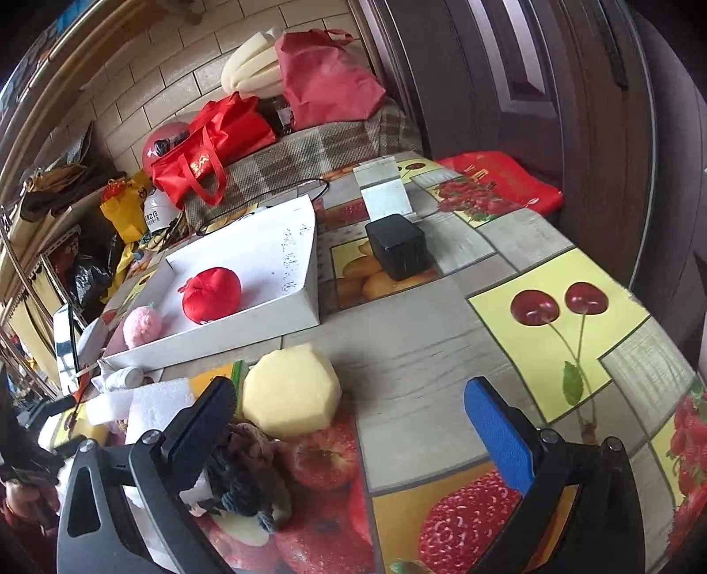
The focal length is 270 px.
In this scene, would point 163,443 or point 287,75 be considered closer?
point 163,443

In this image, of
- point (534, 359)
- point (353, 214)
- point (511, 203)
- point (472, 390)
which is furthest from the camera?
point (353, 214)

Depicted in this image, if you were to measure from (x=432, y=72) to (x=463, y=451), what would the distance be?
0.788 meters

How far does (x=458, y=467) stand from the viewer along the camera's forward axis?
0.111 meters

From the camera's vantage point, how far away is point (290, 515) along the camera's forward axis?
4.51 inches

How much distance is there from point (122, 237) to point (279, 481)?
3.663 ft

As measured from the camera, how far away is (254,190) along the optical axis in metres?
0.694

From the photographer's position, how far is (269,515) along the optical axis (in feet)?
0.356

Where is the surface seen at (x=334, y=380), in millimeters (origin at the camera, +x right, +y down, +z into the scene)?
(-10, 47, 155)

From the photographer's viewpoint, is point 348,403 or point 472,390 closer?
point 472,390

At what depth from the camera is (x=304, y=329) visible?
23.0 cm

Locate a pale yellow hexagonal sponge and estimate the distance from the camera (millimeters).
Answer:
(292,391), 152 millimeters

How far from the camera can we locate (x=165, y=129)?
63.5 cm

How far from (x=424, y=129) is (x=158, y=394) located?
77.7cm

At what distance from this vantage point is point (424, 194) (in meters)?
0.359

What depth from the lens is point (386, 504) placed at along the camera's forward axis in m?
0.108

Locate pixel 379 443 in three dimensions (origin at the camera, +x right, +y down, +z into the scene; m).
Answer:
(0.016, 0.081, 0.137)

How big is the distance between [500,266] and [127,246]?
117.7 cm

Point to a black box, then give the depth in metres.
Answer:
(398, 252), 0.226 metres
